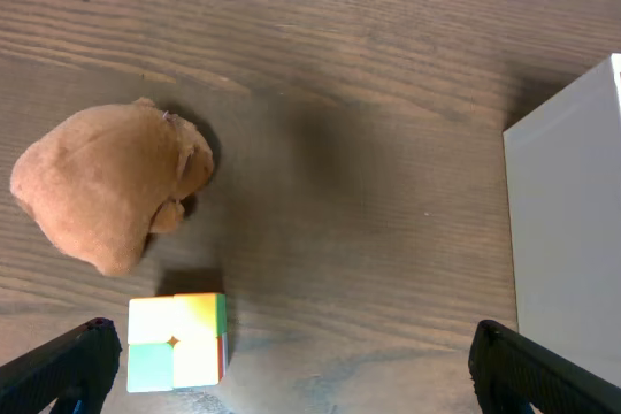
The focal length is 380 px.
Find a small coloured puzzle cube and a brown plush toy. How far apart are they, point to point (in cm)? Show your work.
Small coloured puzzle cube: pixel (177, 335), depth ≈ 20.6 cm
Brown plush toy: pixel (104, 178), depth ≈ 19.5 cm
Offset across the image ≈ 9.3 cm
Depth offset = 20.6 - 19.5 = 1.1 cm
Distance = √(offset across the image² + depth offset²) = √(9.3² + 1.1²) = 9.4 cm
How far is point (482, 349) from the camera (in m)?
0.089
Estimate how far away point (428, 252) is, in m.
0.279
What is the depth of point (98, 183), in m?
0.194
